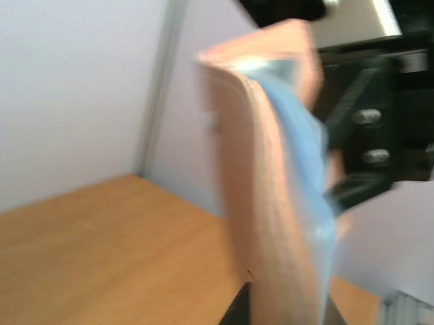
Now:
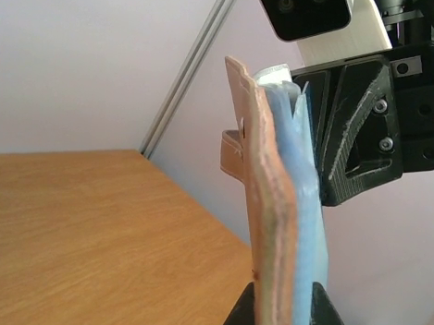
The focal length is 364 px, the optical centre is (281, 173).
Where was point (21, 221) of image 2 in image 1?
[33, 274]
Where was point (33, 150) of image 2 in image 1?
[30, 200]
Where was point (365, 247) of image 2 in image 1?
[376, 213]
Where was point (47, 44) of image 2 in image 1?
[10, 97]
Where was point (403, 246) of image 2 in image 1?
[413, 204]
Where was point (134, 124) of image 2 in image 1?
[122, 149]
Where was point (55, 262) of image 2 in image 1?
[75, 305]
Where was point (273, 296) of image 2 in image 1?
moved
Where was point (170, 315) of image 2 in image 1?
out of view
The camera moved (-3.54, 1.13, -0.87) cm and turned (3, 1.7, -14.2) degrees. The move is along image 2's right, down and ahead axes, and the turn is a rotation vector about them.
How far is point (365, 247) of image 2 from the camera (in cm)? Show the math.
Same point in image 1: (376, 213)
Lens distortion: small
Corrected for the turn = (376, 213) rotated by (-3, -1.7, 14.2) degrees = (350, 253)
Parallax in x = 350 - 365 = -15 px
Pixels from centre = 350 - 281 = 69 px
Depth = (focal length * move right - pixels from centre * move ahead) / parallax = (364 * (-3.54) - 69 * (-0.87)) / (-15) = (-1288.56 - (-60.03)) / (-15) = -1228.53 / (-15) = 81.9 cm
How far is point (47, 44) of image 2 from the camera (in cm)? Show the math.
Same point in image 1: (10, 97)
Lens distortion: small
Corrected for the turn = (10, 97) rotated by (-3, -1.7, 14.2) degrees = (22, 49)
Parallax in x = 22 - 47 = -25 px
Pixels from centre = 22 - 281 = -259 px
Depth = (focal length * move right - pixels from centre * move ahead) / parallax = (364 * (-3.54) - (-259) * (-0.87)) / (-25) = (-1288.56 - 225.33) / (-25) = -1513.89 / (-25) = 60.6 cm
